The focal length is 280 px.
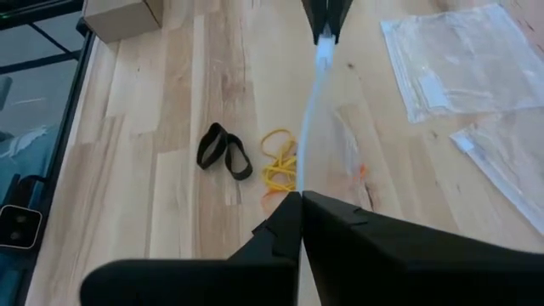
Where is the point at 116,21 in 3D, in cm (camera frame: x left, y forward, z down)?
(24.6, 42.8, -20.9)

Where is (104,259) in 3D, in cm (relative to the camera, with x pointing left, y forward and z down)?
(18.5, 29.7, 11.5)

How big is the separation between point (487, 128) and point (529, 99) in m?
0.059

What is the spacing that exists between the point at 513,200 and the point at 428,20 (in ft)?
0.810

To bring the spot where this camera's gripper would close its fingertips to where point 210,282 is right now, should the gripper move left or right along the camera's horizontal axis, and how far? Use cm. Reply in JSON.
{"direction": "left", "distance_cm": 1.9}

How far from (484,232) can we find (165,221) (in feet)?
1.036

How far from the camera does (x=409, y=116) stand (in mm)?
307

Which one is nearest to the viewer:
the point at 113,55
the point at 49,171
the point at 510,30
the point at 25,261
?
the point at 25,261

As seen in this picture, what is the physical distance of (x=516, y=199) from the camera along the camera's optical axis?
0.829 feet

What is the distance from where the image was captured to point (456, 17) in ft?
1.171

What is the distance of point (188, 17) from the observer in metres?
0.455

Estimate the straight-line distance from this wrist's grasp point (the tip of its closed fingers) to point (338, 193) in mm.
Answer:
185

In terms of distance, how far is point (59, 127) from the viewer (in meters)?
0.396

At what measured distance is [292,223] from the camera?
0.244 ft

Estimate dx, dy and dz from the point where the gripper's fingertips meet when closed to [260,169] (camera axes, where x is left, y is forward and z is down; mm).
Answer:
(25, 202, -2)

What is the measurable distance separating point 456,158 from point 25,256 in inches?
19.05

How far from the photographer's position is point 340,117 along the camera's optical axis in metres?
0.322

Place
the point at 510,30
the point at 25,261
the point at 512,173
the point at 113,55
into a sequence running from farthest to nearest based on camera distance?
the point at 113,55 > the point at 510,30 > the point at 25,261 > the point at 512,173

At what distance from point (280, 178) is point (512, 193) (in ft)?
0.726

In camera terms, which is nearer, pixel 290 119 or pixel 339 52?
pixel 290 119

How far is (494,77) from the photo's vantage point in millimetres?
310

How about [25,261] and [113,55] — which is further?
[113,55]

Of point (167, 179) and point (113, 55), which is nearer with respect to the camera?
point (167, 179)

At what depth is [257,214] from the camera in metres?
0.289

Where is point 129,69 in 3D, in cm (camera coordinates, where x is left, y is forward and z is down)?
(22.3, 42.3, -13.2)

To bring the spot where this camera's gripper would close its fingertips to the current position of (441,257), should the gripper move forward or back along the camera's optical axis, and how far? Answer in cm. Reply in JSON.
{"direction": "back", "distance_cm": 6.7}

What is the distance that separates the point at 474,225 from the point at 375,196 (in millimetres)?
89
